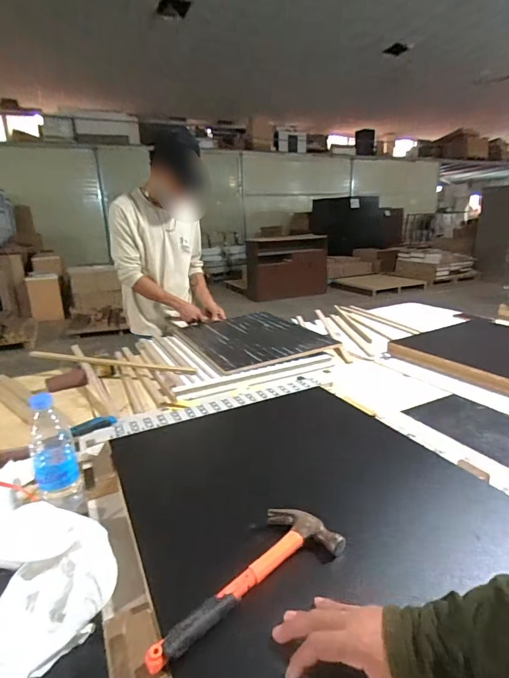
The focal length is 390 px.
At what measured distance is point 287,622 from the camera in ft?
1.327

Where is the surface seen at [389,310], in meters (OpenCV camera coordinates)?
(0.660, -0.139, 1.925)

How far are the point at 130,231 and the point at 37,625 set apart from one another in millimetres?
1348

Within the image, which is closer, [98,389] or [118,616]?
[118,616]

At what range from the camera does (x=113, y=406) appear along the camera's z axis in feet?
3.437

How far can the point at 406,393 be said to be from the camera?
42.01 inches

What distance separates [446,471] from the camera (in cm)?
68.1

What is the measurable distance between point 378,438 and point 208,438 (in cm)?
34.3

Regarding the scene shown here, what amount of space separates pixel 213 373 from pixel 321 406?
0.396 meters

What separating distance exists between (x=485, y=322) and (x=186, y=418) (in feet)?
4.100

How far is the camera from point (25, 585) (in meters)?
0.490

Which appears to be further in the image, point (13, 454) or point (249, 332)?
point (249, 332)

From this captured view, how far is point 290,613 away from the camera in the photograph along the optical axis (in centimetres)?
41.9

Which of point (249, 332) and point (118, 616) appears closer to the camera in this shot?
point (118, 616)

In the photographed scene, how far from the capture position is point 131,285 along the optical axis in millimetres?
1622

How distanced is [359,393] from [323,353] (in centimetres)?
28.6

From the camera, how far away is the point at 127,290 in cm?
162.0

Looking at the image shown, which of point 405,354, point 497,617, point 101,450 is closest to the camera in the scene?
point 497,617

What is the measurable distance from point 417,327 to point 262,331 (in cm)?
72.2

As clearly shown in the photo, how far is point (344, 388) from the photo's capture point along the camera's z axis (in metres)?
1.094

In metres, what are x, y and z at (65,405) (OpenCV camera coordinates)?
(-0.511, 0.181, 1.062)

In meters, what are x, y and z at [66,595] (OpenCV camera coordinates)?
(-0.233, 0.318, 0.485)

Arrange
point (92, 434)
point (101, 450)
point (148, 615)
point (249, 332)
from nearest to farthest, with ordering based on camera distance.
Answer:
point (148, 615)
point (101, 450)
point (92, 434)
point (249, 332)
